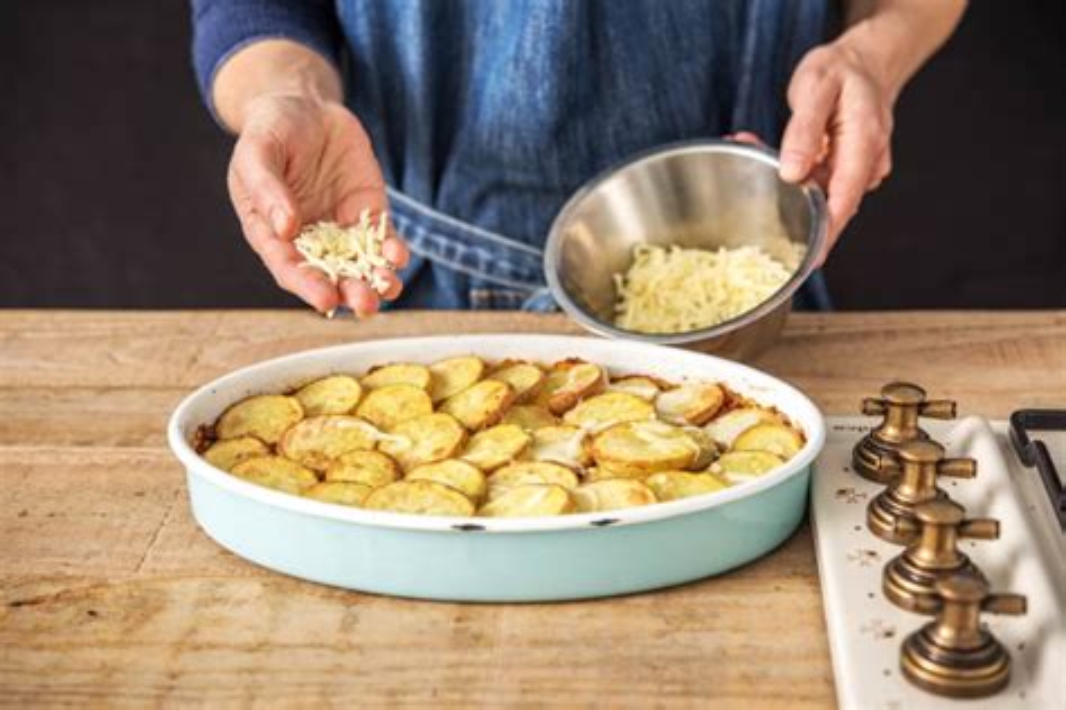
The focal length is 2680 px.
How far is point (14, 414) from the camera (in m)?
1.649
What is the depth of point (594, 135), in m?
1.888
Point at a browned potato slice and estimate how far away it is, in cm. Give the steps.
Position in the image: (644, 448)
Edge pixels: (592, 448), (698, 448)
Size in pixels = 698 − 592 = 106 px
Real size ≈ 5.7 cm
Depth = focal length × real size / size in pixels = 2680 × 5.7 / 106 = 144.1 cm
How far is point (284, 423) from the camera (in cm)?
151.6
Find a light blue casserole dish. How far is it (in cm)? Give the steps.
Position in the image: (495, 542)
Edge pixels: (190, 493), (806, 497)
Size in pixels = √((806 − 190)² + (497 − 493)²) = 616 px
Real size ≈ 31.9 cm
Depth = focal length × real size / size in pixels = 2680 × 31.9 / 616 = 138.8 cm
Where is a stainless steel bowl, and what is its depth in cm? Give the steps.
Position in the image: (682, 219)
Edge pixels: (545, 255), (824, 210)
Size in pixels = √((824 − 545)² + (255 − 210)²) = 283 px
Real size ≈ 18.9 cm
Depth = focal length × real size / size in pixels = 2680 × 18.9 / 283 = 179.0 cm
